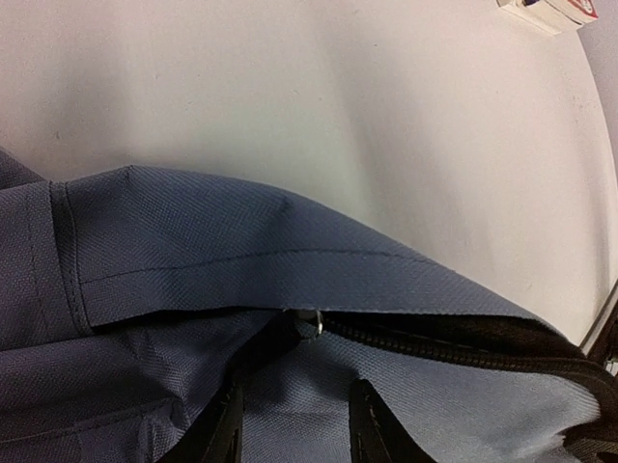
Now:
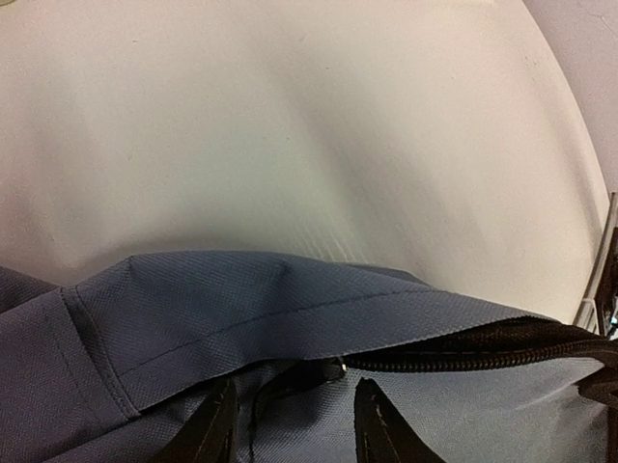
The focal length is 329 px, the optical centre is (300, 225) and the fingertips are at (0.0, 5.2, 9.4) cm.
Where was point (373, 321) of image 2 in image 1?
[367, 280]
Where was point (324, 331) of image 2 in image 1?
[310, 279]
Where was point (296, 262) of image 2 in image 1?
[299, 201]
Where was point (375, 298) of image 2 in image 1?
[375, 256]
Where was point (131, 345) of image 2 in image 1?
[104, 255]
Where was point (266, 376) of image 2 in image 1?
[236, 327]
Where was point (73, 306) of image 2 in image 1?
[58, 201]
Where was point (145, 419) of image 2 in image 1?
[95, 338]
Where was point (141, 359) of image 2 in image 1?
[109, 271]
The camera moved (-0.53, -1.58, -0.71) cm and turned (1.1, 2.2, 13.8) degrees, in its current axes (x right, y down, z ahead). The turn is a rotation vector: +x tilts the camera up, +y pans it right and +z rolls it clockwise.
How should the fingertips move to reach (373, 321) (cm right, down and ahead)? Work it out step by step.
Match in image 1: (367, 280)
Lens distortion: small
Without the rotation = (367, 280) rotated by (-1.1, -2.2, -13.8) degrees = (366, 270)
Disparity in y = 270 - 321 = -51 px
Pixels from centre = 270 - 225 = 45 px
Depth = (focal length × move down - pixels from centre × move ahead) / disparity = (329 × (-1.58) - 45 × (-0.71)) / (-51) = (-519.82 - (-31.95)) / (-51) = -487.87 / (-51) = 9.6 cm
Right of the camera = (x - centre x) × depth / focal length = (373 - 300) × 9.6 / 329 = 2.1 cm
Down from the camera = (y - centre y) × depth / focal length = (321 - 225) × 9.6 / 329 = 2.8 cm
Offset = (right, down, depth) - fingertips = (2.1, 2.8, 9.6) - (0.0, 5.2, 9.4) = (2.1, -2.4, 0.2) cm
Is that point where the fingertips would close? no
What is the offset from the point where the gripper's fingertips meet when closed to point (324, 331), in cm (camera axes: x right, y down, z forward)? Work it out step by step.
Match in image 1: (310, 279)
Lens distortion: small
Without the rotation = (310, 279) rotated by (-1.1, -2.2, -13.8) degrees = (311, 283)
Disparity in y = 283 - 331 = -48 px
Pixels from centre = 283 - 225 = 58 px
Depth = (focal length × move down - pixels from centre × move ahead) / disparity = (329 × (-1.58) - 58 × (-0.71)) / (-48) = (-519.82 - (-41.18)) / (-48) = -478.64 / (-48) = 10.0 cm
Right of the camera = (x - centre x) × depth / focal length = (324 - 300) × 10.0 / 329 = 0.7 cm
Down from the camera = (y - centre y) × depth / focal length = (331 - 225) × 10.0 / 329 = 3.2 cm
Offset = (right, down, depth) - fingertips = (0.7, 3.2, 10.0) - (0.0, 5.2, 9.4) = (0.7, -2.0, 0.6) cm
Is that point where the fingertips would close? maybe
